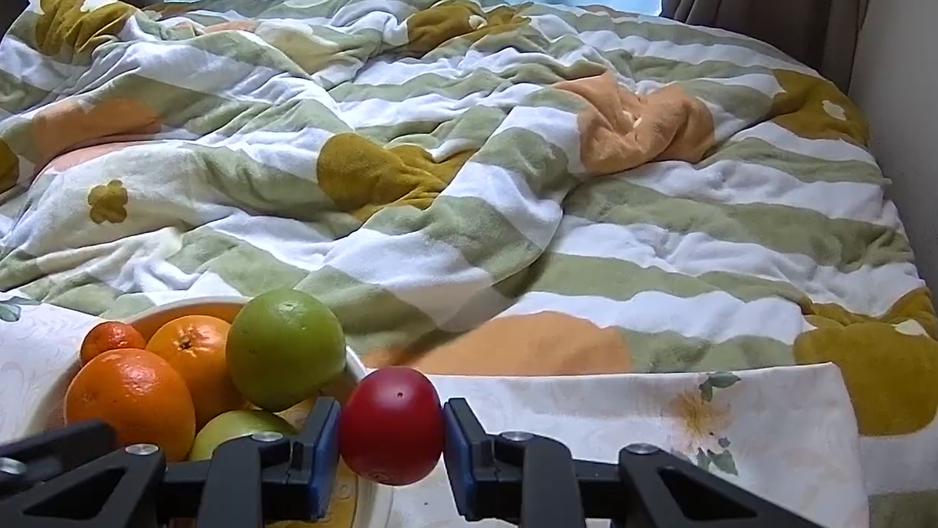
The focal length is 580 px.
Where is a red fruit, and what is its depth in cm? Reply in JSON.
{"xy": [391, 438], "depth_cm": 12.9}
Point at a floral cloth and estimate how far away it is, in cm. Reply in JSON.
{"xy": [611, 418], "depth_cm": 26.5}
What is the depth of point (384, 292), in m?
0.49
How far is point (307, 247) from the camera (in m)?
0.64
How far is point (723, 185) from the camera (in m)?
0.62
